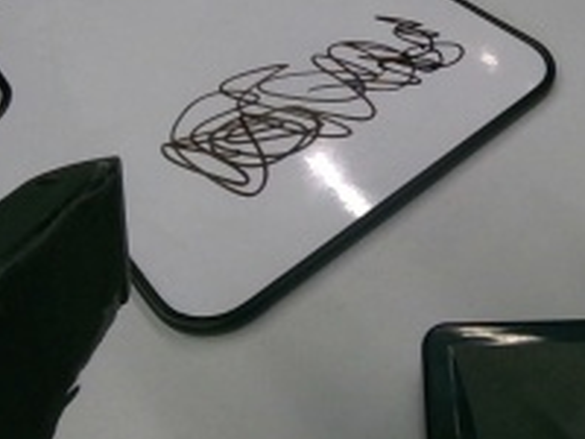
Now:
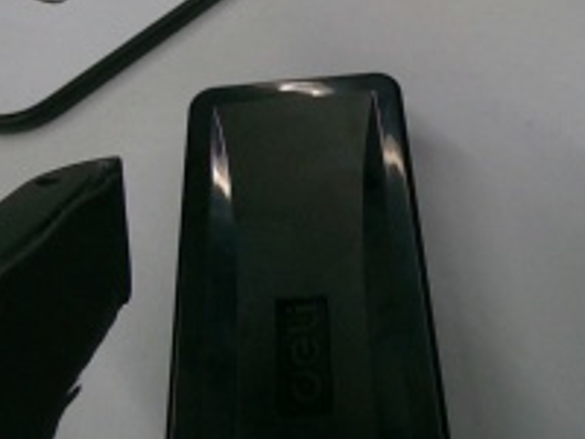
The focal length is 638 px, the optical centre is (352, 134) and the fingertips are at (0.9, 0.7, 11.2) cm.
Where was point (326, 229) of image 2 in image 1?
out of view
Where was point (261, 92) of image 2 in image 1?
[499, 334]
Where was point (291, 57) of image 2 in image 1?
[489, 270]
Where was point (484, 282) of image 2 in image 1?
out of view
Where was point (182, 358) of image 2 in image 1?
out of view
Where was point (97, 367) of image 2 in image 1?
out of view
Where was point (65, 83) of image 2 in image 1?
[264, 286]
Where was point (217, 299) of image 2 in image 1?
out of view
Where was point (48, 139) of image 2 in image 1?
[244, 343]
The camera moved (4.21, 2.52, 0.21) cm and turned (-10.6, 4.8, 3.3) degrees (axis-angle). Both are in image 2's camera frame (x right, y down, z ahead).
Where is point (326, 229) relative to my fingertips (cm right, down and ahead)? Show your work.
Same point in image 1: out of view, so can't triangulate
Depth by eye ≈ 12.9 cm
Right of the camera = (x − centre x) × depth ÷ focal length = (326 − 352) × 12.9 ÷ 638 = -0.5 cm
Down from the camera = (y − centre y) × depth ÷ focal length = (229 − 134) × 12.9 ÷ 638 = 1.9 cm
From the fingertips = (right, down, depth) − fingertips = (-0.5, 1.9, 12.9) − (0.9, 0.7, 11.2) = (-1.4, 1.2, 1.7) cm
Would the fingertips close on that exact spot? maybe
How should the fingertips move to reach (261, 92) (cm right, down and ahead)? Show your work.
Same point in image 1: (499, 334)
Lens distortion: small
Corrected for the turn = (499, 334) rotated by (10.6, -4.8, -3.3) degrees = (446, 201)
Disparity in x = 446 − 261 = 185 px
Pixels from centre = 446 − 352 = 94 px
Depth = (focal length × move right − pixels from centre × move ahead) ÷ disparity = (638 × 4.21 − 94 × 0.21) ÷ 185 = (2685.98 − 19.74) ÷ 185 = 2666.24 ÷ 185 = 14.4 cm
Right of the camera = (x − centre x) × depth ÷ focal length = (261 − 352) × 14.4 ÷ 638 = -2.1 cm
Down from the camera = (y − centre y) × depth ÷ focal length = (92 − 134) × 14.4 ÷ 638 = -0.9 cm
From the fingertips = (right, down, depth) − fingertips = (-2.1, -0.9, 14.4) − (0.9, 0.7, 11.2) = (-3.0, -1.6, 3.2) cm
Would the fingertips close on that exact spot? no
